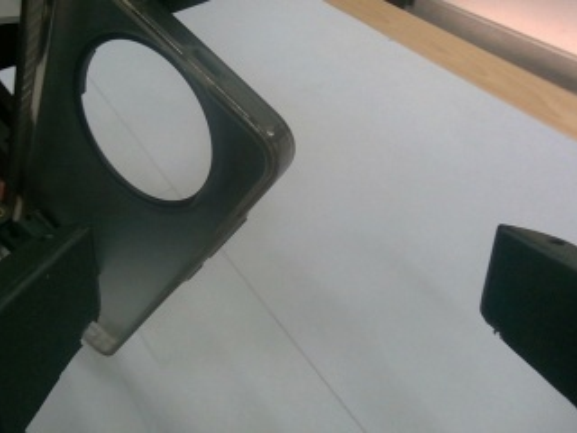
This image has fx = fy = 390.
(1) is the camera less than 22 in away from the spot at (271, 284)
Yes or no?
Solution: Yes
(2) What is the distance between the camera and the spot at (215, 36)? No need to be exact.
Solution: 17 in
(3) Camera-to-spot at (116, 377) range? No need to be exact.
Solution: 8 in
